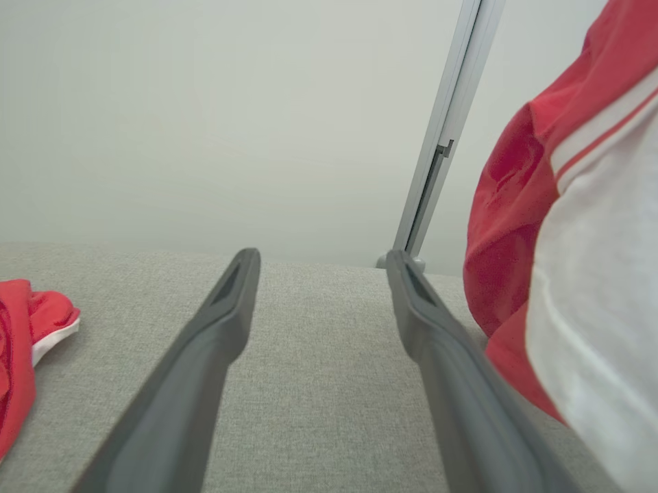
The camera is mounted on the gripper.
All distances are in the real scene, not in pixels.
[request] How far is the spot at pixel (408,318) to the spot at pixel (33,224)? A rough figure will do.
[reply] 84 cm
[request] How far is the spot at pixel (116,57) to the spot at pixel (443,370)? A rough figure will do.
[reply] 68 cm
[request] How far is the spot at pixel (291,231) to the spot at pixel (57,183)? A rough figure will do.
[reply] 45 cm
[request] How far does the camera sit from the spot at pixel (116,57)? A rough figure will do.
[reply] 53 cm
